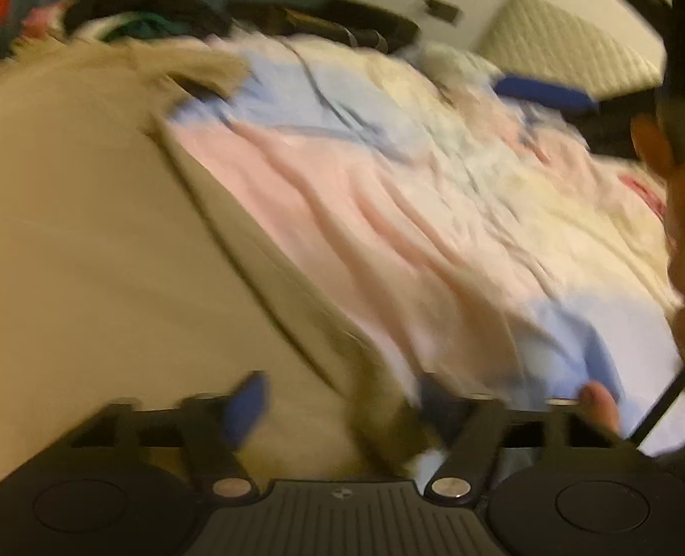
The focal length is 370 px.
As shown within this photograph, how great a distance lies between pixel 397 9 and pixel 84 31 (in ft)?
4.425

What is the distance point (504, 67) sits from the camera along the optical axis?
3.647 feet

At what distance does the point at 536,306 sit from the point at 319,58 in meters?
0.514

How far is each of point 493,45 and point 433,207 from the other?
1.173 m

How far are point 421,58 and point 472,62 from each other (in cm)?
16.9

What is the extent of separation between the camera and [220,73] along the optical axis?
36.9cm

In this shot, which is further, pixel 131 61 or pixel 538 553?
pixel 131 61

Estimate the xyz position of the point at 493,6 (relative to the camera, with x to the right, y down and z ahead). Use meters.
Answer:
(0.608, -1.105, 1.121)

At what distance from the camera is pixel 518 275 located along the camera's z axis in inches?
13.55

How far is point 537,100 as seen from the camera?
0.164m

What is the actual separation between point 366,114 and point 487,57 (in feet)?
3.444

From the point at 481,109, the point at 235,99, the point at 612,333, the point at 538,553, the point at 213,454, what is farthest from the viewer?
the point at 481,109

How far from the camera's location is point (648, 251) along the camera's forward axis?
18.61 inches

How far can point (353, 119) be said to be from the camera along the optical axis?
0.450m

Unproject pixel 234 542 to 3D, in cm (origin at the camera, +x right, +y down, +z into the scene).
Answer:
(-1.7, 4.1, 4.5)

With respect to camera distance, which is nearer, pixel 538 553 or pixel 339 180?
pixel 538 553

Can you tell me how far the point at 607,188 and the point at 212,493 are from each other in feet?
2.534

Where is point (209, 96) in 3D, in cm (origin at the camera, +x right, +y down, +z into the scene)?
(-15.4, -21.2, 38.1)

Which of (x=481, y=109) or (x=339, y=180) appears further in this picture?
(x=481, y=109)

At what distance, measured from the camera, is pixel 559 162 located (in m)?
0.640

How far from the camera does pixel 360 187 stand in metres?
0.344

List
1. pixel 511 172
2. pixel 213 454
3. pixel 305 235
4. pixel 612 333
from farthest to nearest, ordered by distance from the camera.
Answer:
pixel 511 172 > pixel 612 333 > pixel 305 235 > pixel 213 454

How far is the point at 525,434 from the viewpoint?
7.8 cm
